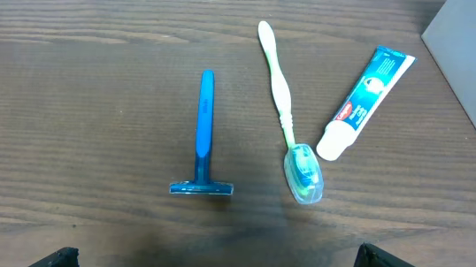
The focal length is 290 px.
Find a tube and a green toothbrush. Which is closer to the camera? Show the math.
Tube: at (390, 63), depth ~ 24.0 cm
Green toothbrush: at (302, 168), depth ~ 18.4 cm
Comparison: 18.4 < 24.0
Answer: green toothbrush
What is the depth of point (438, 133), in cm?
22.1
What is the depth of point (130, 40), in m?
0.281
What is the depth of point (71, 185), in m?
0.204
